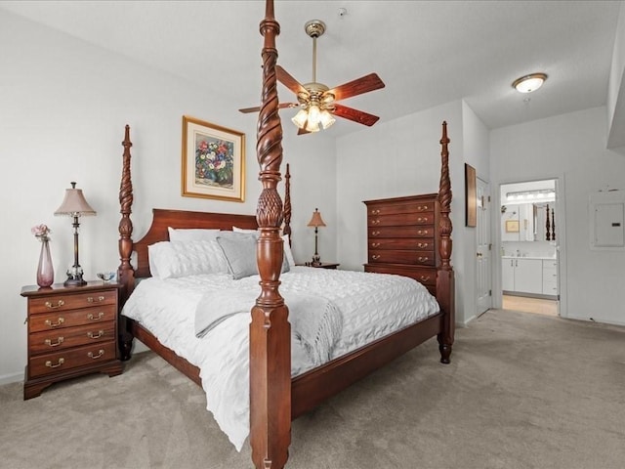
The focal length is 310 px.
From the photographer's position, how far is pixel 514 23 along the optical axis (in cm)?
260

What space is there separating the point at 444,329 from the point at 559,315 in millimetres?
2950

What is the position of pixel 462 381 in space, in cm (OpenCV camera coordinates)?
(117, 115, 245)

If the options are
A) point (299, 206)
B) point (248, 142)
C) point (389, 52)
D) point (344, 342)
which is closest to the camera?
point (344, 342)

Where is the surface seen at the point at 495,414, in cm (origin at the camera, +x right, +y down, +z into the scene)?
(116, 114, 200)

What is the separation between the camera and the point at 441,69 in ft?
10.9

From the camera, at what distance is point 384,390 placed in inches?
90.4

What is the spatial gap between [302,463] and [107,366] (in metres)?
1.82

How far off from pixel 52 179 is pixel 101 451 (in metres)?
2.18

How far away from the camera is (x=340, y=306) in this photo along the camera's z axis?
1.88 meters

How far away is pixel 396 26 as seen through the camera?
8.60ft

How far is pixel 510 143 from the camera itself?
4.95m

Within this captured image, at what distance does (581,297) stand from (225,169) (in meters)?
5.10

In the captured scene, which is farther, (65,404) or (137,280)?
(137,280)

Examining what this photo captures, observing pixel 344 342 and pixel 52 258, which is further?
pixel 52 258

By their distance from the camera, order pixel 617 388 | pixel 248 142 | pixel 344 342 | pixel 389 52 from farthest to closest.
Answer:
1. pixel 248 142
2. pixel 389 52
3. pixel 617 388
4. pixel 344 342

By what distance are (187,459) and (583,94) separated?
5399 millimetres

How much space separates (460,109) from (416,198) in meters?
1.29

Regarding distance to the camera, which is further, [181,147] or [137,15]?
[181,147]

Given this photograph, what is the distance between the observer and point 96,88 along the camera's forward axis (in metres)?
2.88

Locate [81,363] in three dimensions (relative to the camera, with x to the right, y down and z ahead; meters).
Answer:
(-1.74, 0.98, 2.37)

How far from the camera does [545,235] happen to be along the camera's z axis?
6477 millimetres

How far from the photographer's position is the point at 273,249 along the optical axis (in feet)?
4.27
